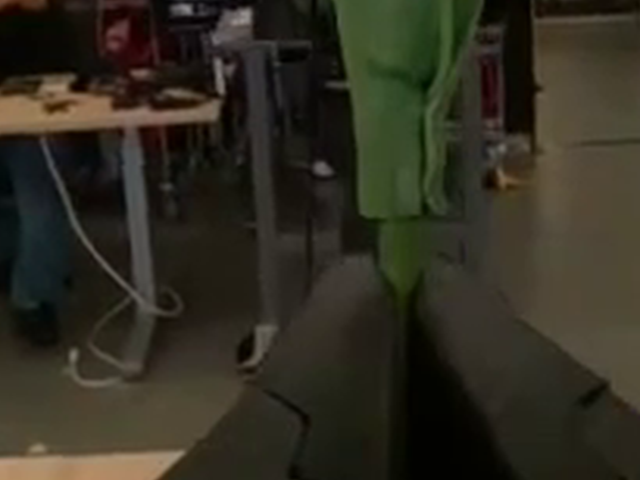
- distance from camera to the point at <216, 347>: 3.1 m.
- Euclidean the point at <535, 219>–the point at <625, 244>: 0.4 m.
- camera-to-point at <625, 244> distance: 3.8 m.
- the point at <535, 219> camera distance: 4.1 m.
- distance camera to the point at <76, 437>: 2.7 m.
- the point at <501, 244> vs the point at <616, 138> closest: The point at <501, 244>.
- the point at <76, 437> → the point at <616, 138> length: 3.4 m.
